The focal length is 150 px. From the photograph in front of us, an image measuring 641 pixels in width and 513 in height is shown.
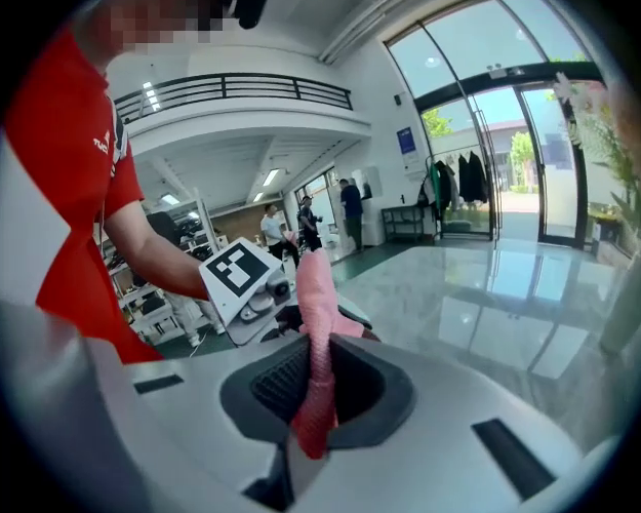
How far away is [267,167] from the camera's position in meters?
3.41

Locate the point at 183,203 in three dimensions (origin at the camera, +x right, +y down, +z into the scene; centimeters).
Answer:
(-174.8, -67.1, 154.3)

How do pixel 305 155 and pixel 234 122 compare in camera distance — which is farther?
pixel 305 155

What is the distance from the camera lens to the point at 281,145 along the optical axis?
110.09 inches

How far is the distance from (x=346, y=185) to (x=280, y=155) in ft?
5.73

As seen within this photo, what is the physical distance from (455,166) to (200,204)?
3836 millimetres

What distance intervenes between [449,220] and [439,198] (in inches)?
29.88

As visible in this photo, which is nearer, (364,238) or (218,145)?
(218,145)

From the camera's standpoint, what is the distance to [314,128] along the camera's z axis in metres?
2.15

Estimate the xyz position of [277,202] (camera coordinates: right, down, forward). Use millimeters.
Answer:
(-1496, -1867, 5116)

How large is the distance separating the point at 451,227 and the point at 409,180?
1.23 metres

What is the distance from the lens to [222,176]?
329.6 centimetres

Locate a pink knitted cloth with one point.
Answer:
[317, 347]

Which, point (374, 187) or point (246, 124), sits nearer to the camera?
point (246, 124)

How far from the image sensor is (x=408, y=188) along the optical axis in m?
2.59

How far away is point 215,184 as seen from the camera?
3515 millimetres

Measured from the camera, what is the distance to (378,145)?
106.81 inches

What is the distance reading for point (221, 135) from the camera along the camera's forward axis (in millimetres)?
1578
